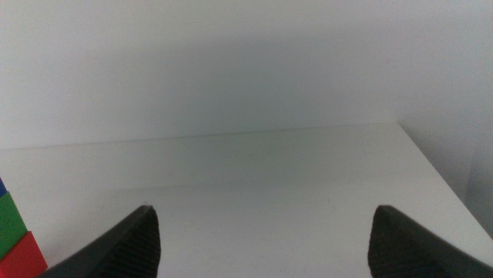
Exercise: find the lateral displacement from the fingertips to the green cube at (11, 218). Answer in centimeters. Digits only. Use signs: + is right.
-23.6
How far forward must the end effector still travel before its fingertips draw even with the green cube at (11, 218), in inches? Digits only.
7.5
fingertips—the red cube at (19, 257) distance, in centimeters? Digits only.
33.4
